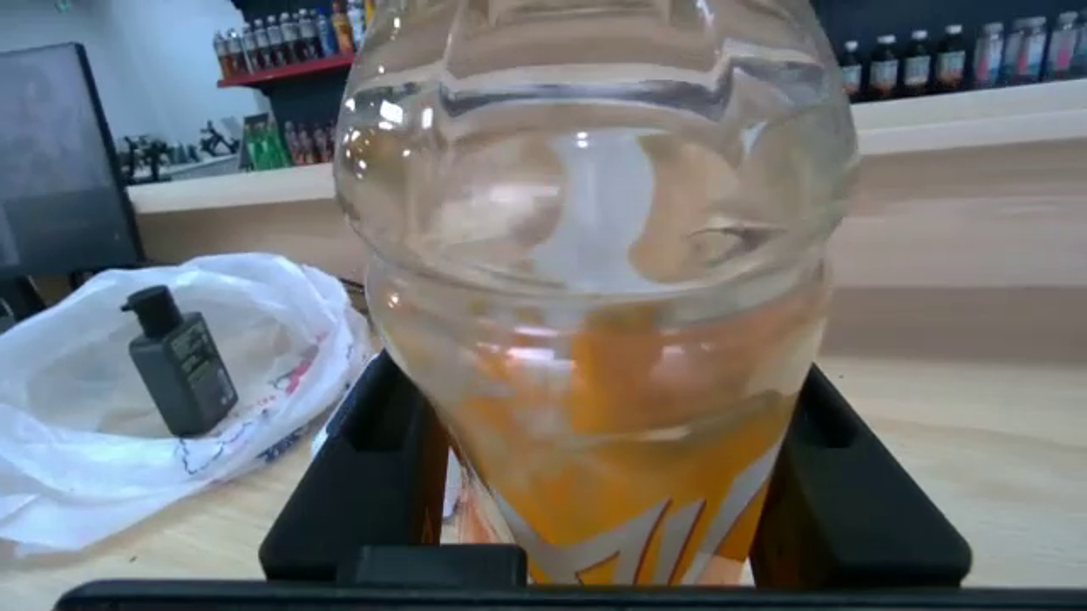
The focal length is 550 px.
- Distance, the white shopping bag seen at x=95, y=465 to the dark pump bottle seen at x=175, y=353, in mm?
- 105 mm
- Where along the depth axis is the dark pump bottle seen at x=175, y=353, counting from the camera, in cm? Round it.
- 49 cm
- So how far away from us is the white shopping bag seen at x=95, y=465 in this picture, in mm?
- 438 mm
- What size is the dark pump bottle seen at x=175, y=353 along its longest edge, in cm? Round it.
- 14 cm
